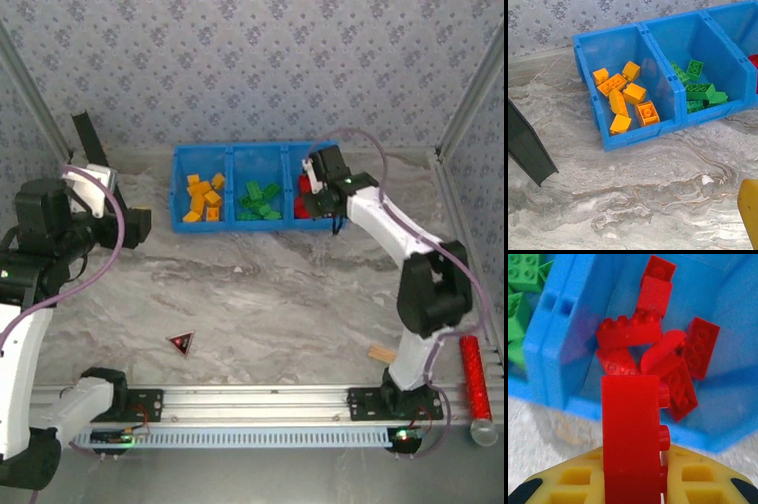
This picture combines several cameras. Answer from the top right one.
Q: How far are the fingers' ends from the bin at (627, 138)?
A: 0.344 m.
